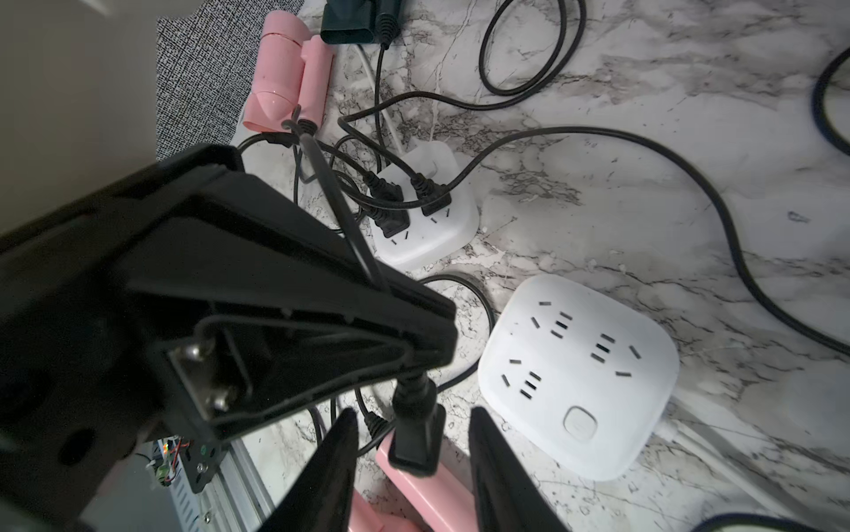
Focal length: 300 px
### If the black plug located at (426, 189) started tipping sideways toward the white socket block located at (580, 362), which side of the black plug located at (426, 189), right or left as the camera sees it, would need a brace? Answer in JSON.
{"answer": "right"}

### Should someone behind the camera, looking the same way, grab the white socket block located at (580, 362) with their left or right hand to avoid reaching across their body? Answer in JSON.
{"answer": "right"}

